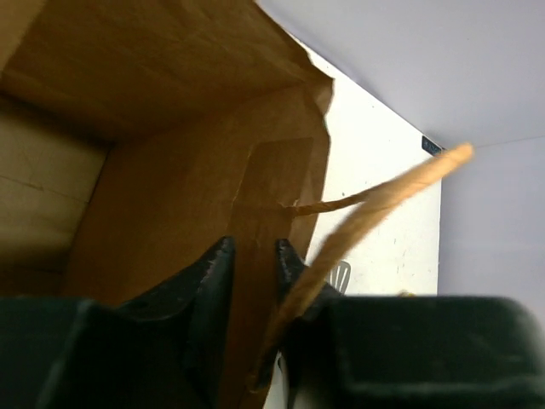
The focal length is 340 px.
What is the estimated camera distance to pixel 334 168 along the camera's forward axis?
576 mm

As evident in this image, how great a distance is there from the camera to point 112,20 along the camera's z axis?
0.17 m

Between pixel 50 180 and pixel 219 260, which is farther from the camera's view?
pixel 50 180

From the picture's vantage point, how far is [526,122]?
27.39 inches

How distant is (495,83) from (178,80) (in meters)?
0.62

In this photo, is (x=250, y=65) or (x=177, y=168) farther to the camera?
(x=177, y=168)

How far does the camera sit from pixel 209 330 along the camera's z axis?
9.5cm

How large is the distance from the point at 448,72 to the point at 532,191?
14.99 inches

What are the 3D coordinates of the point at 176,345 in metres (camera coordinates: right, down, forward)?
(-0.017, 0.026, 0.063)

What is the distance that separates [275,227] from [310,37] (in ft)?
1.58

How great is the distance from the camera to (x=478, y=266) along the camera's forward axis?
0.79 m

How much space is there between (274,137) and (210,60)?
0.183 ft

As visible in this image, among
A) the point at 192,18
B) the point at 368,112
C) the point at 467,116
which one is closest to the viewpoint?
the point at 192,18

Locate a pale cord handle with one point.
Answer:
[383,192]

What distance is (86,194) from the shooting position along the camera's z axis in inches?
12.60

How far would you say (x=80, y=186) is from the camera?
317mm

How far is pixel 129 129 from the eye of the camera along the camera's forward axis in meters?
0.28

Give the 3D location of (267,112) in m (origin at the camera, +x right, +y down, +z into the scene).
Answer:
(0.001, -0.054, 0.190)
